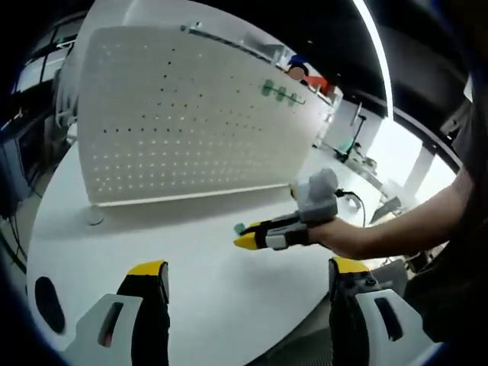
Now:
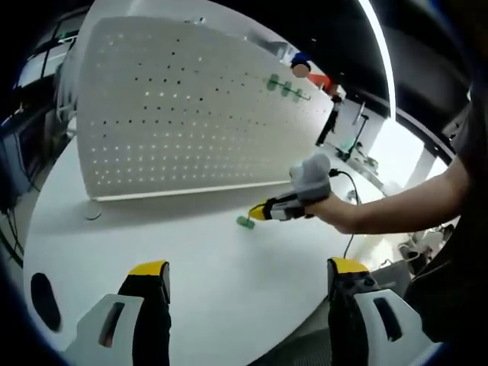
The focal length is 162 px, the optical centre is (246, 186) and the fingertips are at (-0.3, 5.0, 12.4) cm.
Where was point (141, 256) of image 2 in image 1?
[141, 258]
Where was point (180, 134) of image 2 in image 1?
[178, 141]
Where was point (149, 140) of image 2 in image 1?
[148, 148]
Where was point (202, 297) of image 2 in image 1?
[201, 301]
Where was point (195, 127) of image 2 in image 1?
[193, 134]
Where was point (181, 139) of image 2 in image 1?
[179, 146]
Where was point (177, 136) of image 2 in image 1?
[175, 143]
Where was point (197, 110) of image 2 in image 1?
[195, 117]
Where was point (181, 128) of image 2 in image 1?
[179, 135]
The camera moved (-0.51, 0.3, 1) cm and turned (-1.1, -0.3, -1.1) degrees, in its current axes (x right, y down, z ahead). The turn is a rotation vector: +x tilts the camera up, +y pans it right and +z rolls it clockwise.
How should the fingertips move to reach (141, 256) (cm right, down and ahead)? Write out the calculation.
In image 1: (141, 258)
Lens distortion: too large to triangulate
Depth by eye: about 21.8 cm
Right of the camera: about -18.3 cm
Down from the camera: about 12.2 cm
From the fingertips = (right, down, depth) - fingertips = (-18.3, 12.2, 21.8) - (-0.3, 5.0, 12.4) = (-18.0, 7.2, 9.4) cm
If I closed now, would that point be between the fingertips? no
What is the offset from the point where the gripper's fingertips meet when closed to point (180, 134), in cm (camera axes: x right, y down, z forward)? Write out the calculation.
In image 1: (178, 141)
Lens distortion: small
Without the rotation = (178, 141) rotated by (1.1, 0.3, 1.1) degrees = (180, 136)
Shift in y = 136 - 134 = 2 px, too small to triangulate
Depth by eye: about 29.4 cm
Right of the camera: about -13.3 cm
Down from the camera: about -10.3 cm
From the fingertips = (right, down, depth) - fingertips = (-13.3, -10.3, 29.4) - (-0.3, 5.0, 12.4) = (-13.0, -15.3, 17.0) cm
If I closed now, would that point be between the fingertips? no
